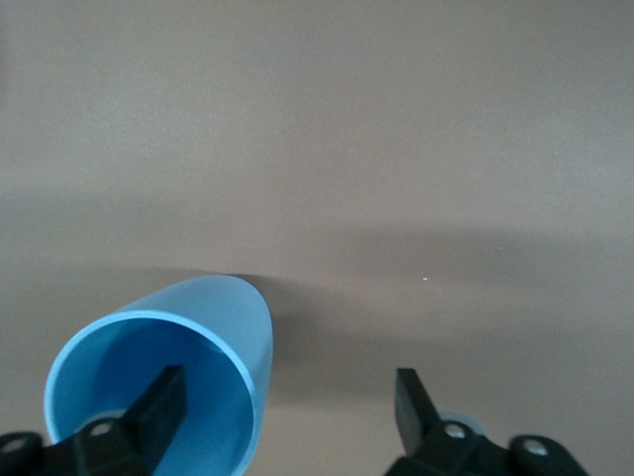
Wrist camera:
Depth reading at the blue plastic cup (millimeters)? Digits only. 142
